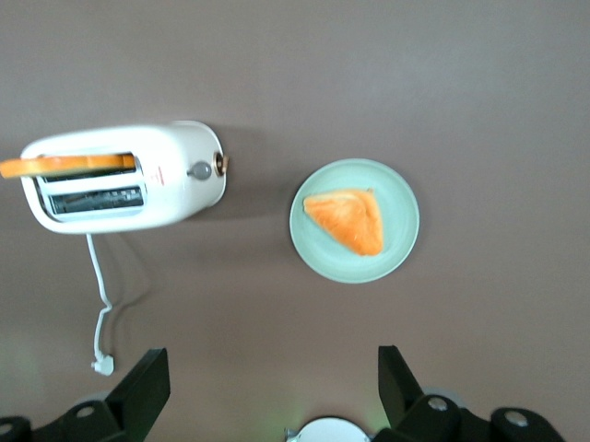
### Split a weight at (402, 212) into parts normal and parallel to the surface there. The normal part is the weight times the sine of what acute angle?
approximately 77 degrees

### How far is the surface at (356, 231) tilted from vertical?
approximately 70 degrees

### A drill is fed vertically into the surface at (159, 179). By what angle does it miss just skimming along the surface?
approximately 89 degrees

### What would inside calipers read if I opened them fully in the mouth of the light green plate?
approximately 18.5 cm

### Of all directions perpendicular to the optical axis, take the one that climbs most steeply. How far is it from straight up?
approximately 74 degrees

